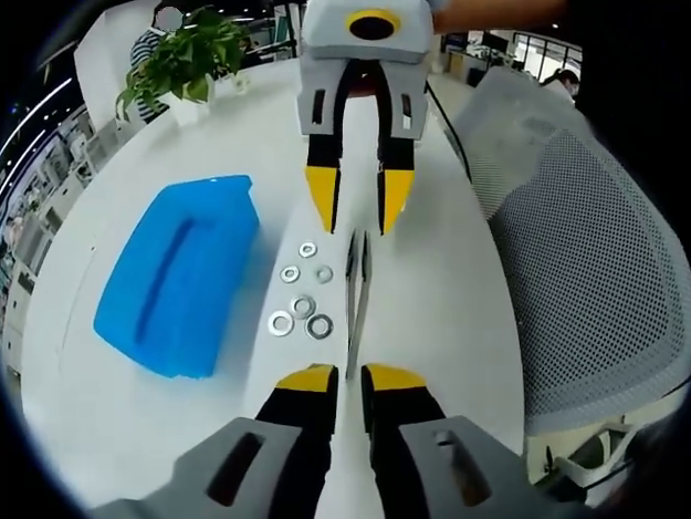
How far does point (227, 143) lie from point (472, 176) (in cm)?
41.6

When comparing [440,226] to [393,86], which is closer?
[393,86]

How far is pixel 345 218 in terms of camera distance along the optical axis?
0.714 ft

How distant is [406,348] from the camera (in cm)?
14.8

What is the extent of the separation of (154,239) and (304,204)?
168 mm

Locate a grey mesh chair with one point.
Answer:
(594, 271)

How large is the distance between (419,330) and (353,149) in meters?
0.244

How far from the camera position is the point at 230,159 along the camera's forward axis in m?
0.303

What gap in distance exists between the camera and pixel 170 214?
0.201m

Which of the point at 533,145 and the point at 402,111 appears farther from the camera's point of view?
the point at 533,145

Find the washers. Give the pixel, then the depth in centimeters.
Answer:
(303, 305), 16.9 centimeters

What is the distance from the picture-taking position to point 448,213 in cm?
21.8

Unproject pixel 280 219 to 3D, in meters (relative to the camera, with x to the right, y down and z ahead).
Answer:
(-0.064, -0.039, 0.221)

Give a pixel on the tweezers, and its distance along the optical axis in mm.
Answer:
(354, 309), 166 mm

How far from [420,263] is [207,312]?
0.546 ft

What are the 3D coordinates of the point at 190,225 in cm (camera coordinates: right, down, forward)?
(-17.6, -3.9, 22.1)

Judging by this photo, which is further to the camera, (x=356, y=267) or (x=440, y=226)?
(x=440, y=226)

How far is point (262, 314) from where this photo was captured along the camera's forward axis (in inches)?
6.53

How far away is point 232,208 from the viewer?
20.6 centimetres

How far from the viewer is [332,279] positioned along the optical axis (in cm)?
18.1
